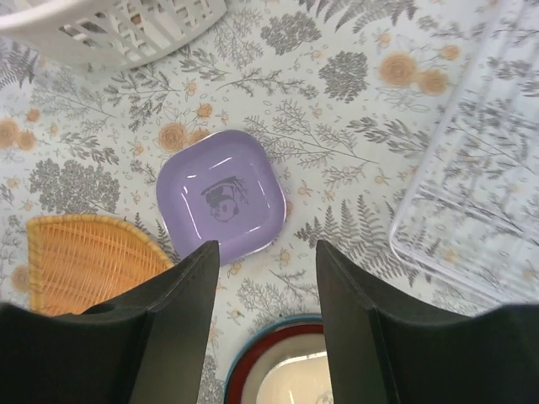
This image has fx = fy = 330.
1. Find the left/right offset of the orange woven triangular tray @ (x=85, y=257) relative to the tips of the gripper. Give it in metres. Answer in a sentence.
The lateral offset of the orange woven triangular tray @ (x=85, y=257) from the gripper fingertips is 0.246 metres to the left.
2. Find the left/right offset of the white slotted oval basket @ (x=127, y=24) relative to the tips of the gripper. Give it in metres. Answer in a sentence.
The lateral offset of the white slotted oval basket @ (x=127, y=24) from the gripper fingertips is 0.152 metres to the left.
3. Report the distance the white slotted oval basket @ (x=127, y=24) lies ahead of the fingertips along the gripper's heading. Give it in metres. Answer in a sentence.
The approach-axis offset between the TCP and the white slotted oval basket @ (x=127, y=24) is 0.291 metres.
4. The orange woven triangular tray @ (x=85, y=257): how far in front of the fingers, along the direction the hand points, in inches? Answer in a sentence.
In the gripper's forward direction, the gap from the tips to the orange woven triangular tray @ (x=85, y=257) measures 5.8 inches.
